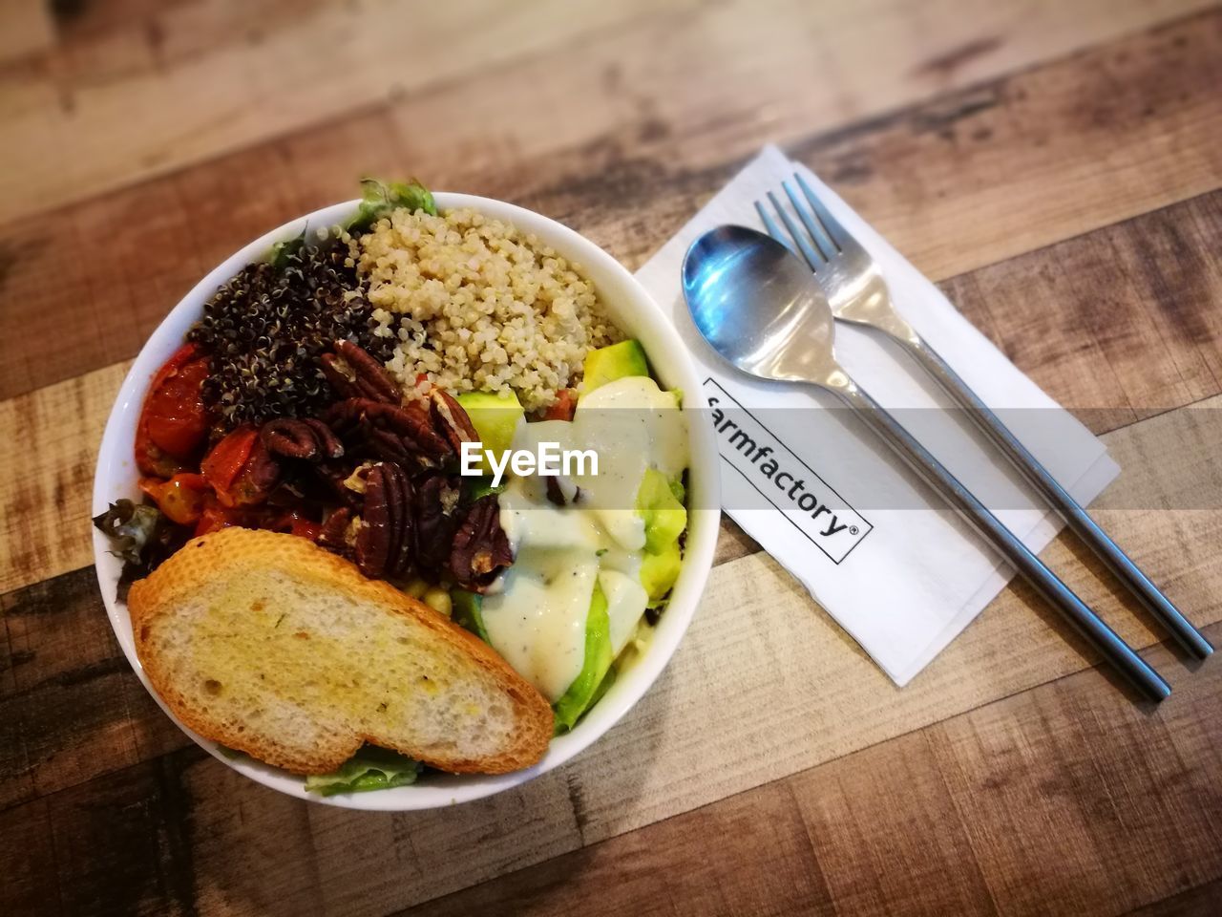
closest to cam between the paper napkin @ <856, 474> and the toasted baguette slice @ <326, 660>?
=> The toasted baguette slice.
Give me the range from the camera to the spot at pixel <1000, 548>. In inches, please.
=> 15.3in.
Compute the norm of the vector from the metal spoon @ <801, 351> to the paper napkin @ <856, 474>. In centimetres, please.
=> 4.4cm.
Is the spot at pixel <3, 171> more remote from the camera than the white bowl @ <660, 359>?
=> Yes.
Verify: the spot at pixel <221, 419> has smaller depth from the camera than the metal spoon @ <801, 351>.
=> Yes.
